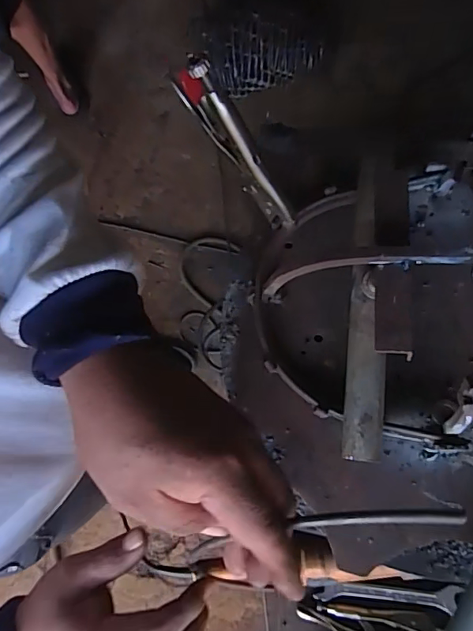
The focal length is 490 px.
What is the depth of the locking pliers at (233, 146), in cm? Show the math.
Edges: (190, 56), (289, 228)
Real size across the view: about 16.0 cm
Size in pixels = sqrt((289 - 190)^2 + (228 - 56)^2) = 198 px
Depth = focal length * real size / size in pixels = 490 * 16.0 / 198 = 39.6 cm
